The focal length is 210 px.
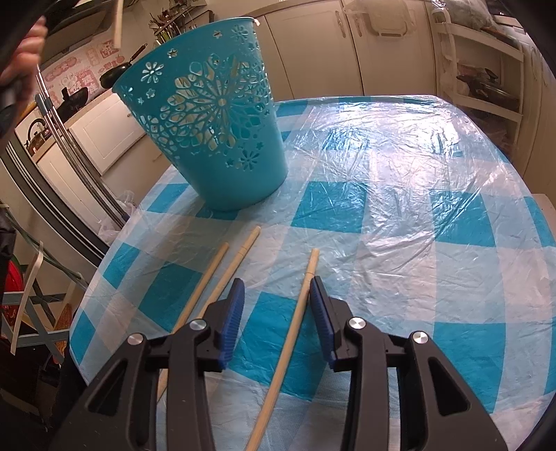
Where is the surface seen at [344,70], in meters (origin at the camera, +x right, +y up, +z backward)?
(0.306, 0.750, -0.743)

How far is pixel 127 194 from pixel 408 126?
1096 millimetres

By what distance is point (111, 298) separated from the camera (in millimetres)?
175

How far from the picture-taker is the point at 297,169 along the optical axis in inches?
8.43

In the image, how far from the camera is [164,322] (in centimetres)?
14.1

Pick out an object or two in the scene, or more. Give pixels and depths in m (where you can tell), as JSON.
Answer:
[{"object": "basket", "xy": [215, 115], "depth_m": 0.127}, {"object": "folding stool", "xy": [31, 312]}, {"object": "checked table", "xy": [399, 173], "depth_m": 0.167}, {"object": "raised stick", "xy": [117, 24]}]

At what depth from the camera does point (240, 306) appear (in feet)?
0.37

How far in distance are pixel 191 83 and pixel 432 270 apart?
0.633ft

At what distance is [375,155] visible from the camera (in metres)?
0.19

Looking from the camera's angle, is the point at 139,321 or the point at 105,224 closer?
the point at 139,321

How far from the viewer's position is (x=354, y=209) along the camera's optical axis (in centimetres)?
15.9

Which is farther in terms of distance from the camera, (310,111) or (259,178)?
(310,111)

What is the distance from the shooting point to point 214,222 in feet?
0.66

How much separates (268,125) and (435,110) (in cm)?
26.6

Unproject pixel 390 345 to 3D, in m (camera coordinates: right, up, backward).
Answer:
(0.045, -0.045, -0.068)

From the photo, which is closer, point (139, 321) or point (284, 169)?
point (139, 321)

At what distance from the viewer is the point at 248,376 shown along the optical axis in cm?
10.2

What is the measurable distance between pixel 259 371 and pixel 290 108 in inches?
14.87
